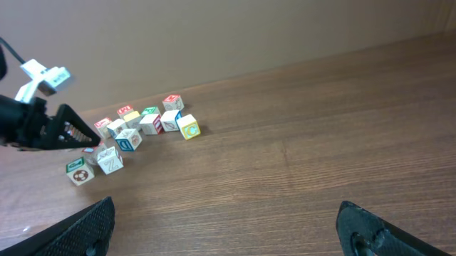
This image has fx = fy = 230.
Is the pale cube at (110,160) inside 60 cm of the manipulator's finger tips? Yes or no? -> Yes.
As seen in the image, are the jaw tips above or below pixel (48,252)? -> Above.
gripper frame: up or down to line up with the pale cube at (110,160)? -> Down.
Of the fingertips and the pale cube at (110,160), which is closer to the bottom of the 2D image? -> The fingertips.
